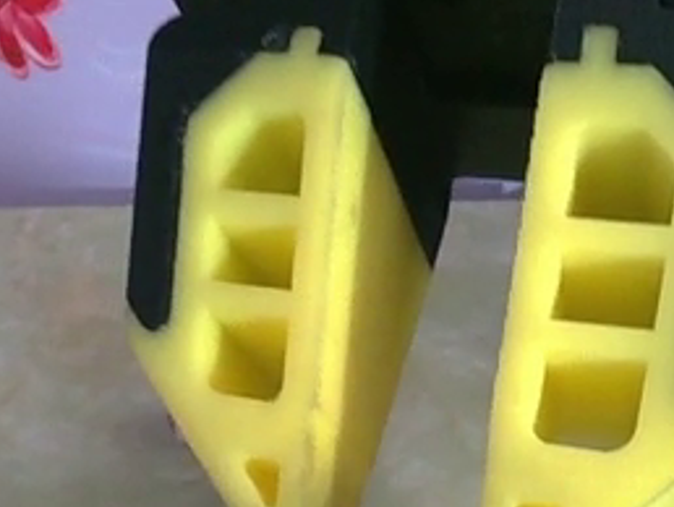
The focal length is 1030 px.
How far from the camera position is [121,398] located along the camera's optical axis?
1.537ft

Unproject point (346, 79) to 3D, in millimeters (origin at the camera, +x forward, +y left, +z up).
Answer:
(120, -1, 20)

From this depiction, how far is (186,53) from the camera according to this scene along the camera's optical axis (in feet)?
0.417

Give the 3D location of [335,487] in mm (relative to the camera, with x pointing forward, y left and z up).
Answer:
(122, 0, -28)

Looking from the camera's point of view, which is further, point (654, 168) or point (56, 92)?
point (56, 92)

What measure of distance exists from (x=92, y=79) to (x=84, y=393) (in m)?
0.297

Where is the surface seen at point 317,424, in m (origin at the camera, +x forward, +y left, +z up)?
(0.116, 0.002, -0.020)

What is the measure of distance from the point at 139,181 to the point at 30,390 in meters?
0.381

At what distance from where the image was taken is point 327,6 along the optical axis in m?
0.124

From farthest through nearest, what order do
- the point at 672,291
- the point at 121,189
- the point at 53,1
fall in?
the point at 121,189, the point at 53,1, the point at 672,291

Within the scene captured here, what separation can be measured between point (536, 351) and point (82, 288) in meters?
0.495

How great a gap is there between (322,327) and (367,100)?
0.096ft

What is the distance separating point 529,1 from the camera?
13.6cm

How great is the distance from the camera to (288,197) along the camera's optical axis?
121 millimetres

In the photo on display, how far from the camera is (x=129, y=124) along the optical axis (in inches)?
28.15

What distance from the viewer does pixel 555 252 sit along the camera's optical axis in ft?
0.356

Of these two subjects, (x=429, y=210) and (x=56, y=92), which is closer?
(x=429, y=210)

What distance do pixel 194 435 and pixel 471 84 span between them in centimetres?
6.8

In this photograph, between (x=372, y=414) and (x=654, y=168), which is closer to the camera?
(x=654, y=168)

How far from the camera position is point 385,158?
0.446ft

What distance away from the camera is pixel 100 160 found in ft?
2.390

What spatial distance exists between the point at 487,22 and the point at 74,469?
0.333 metres

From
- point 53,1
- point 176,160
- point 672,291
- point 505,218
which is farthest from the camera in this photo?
point 53,1
